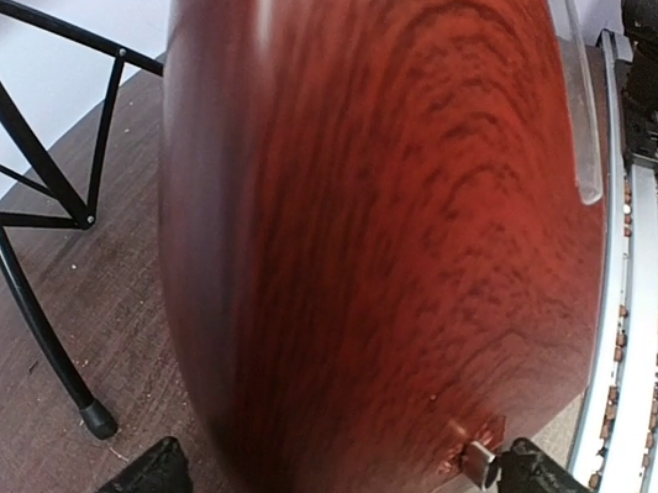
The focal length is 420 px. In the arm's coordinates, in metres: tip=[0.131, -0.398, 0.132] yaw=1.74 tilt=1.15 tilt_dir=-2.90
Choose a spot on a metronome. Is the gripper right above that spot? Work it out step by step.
Metronome: pixel (380, 214)
Where the gripper would land: (344, 467)
Error right in the image: about 0.015 m
Error up in the image: about 0.017 m
Image right, in the arm's axes = (cos(yaw), sin(yaw)) = (cos(1.74), sin(1.74)) = (-0.168, 0.986)
Image up, in the arm's axes = (-sin(yaw), cos(yaw)) = (-0.986, -0.168)
Move = error right * image right + error up * image up = 0.015 * (-0.168, 0.986) + 0.017 * (-0.986, -0.168) = (-0.019, 0.012) m
Goal = tip + move = (0.131, -0.398) + (-0.019, 0.012) = (0.112, -0.386) m
Distance to move = sqrt((-0.019)^2 + 0.012^2) = 0.022 m
Lined up (within 0.02 m)? 0.022 >= 0.02, so no
